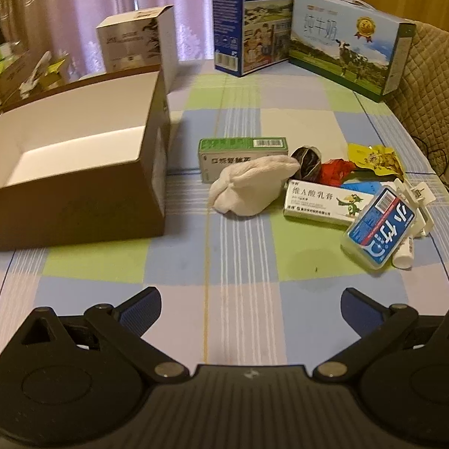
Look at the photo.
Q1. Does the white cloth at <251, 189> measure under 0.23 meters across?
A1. yes

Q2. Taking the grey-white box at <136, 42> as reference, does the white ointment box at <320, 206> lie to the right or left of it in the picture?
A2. right

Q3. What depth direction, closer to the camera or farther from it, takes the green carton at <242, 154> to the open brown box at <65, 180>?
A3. closer

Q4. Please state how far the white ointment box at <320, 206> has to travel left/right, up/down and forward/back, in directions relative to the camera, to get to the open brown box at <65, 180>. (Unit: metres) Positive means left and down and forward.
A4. +0.252, -0.021, -0.095

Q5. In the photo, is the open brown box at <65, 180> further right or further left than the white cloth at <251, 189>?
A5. left

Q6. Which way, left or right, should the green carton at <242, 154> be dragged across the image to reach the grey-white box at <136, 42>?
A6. left

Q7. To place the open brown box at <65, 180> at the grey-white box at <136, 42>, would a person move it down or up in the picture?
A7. up

